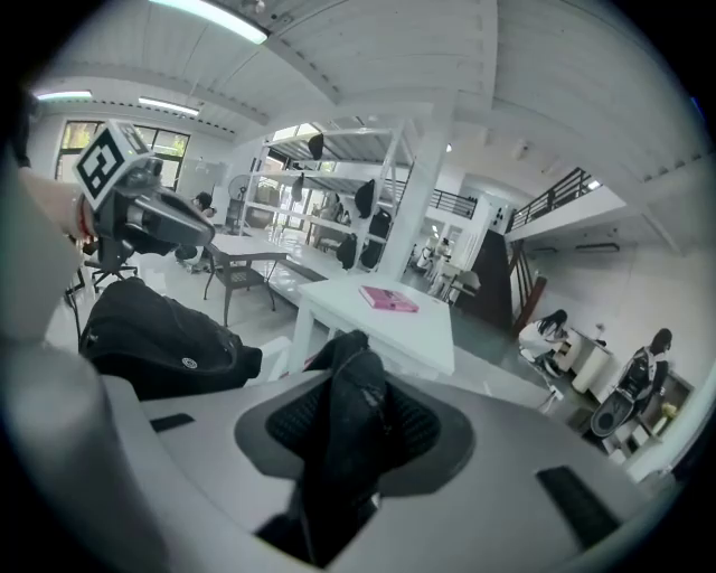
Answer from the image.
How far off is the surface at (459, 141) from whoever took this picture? Looking through the camera, the surface at (459, 141) is about 13.8 ft away.
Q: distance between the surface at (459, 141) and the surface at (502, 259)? The Euclidean distance from the surface at (459, 141) to the surface at (502, 259) measures 13.9 ft.
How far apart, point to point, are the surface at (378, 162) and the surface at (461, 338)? The vector from the surface at (378, 162) to the surface at (461, 338) has a length of 7.7 ft.
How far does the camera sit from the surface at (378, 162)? The surface at (378, 162) sits 5.4 ft from the camera.
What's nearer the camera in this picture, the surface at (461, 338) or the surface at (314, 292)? For the surface at (461, 338) versus the surface at (314, 292), closer to the camera is the surface at (314, 292).
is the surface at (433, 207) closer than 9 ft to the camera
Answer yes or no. No
